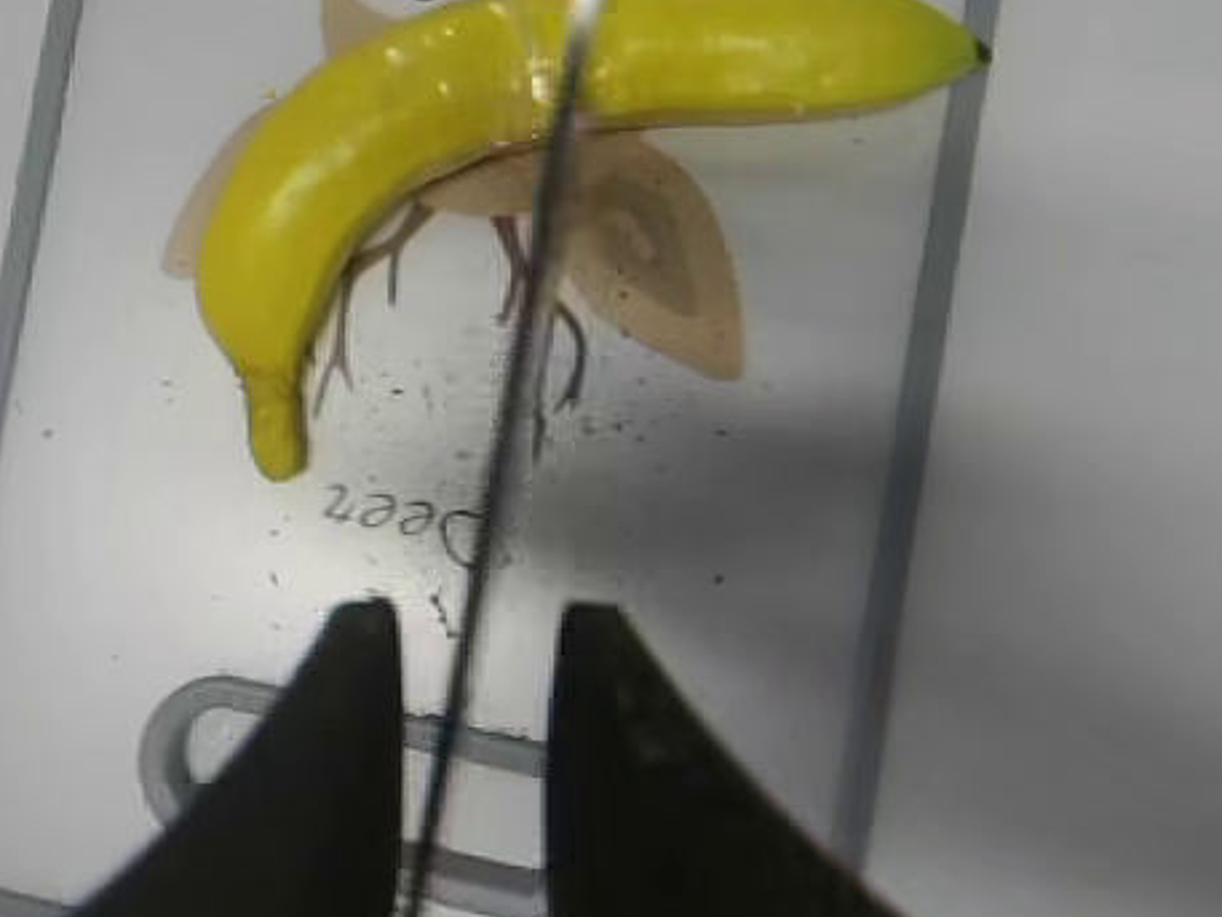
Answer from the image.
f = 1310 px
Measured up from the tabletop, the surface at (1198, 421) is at zero inches.
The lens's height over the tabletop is twelve inches.
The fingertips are eight inches off the tabletop.
